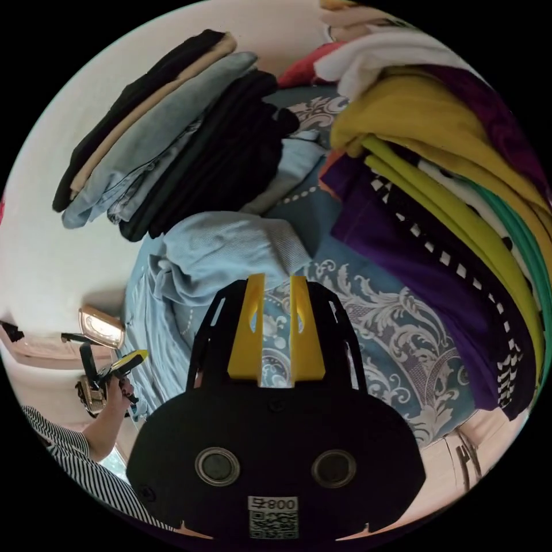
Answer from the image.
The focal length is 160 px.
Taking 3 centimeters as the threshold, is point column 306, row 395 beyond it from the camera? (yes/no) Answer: yes
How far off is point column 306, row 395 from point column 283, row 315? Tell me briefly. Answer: 24 centimeters
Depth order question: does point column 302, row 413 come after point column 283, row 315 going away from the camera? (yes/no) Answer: no
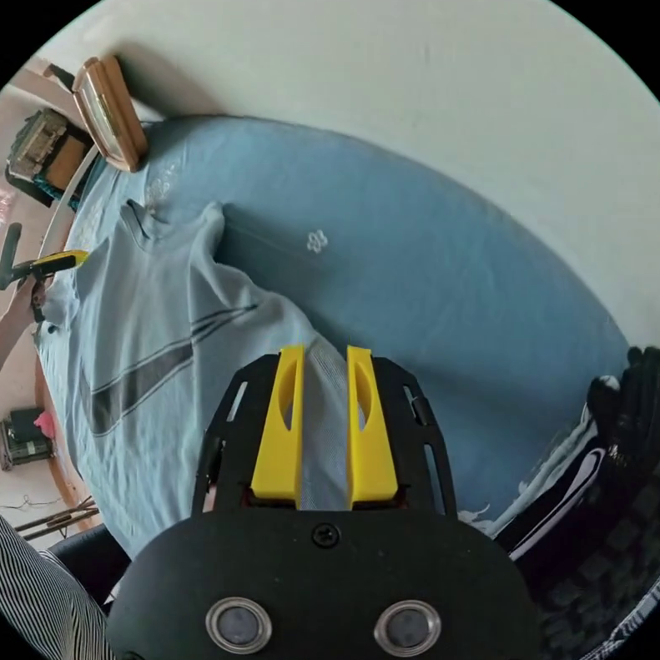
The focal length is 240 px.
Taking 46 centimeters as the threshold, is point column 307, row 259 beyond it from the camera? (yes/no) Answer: no
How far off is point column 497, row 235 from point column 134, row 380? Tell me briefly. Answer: 64 centimeters
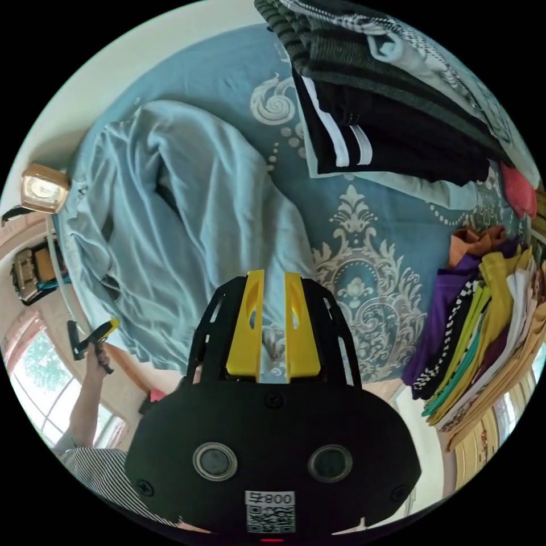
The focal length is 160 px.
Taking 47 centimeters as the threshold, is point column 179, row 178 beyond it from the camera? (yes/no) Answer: no
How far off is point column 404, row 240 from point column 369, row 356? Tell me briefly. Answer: 31 centimeters
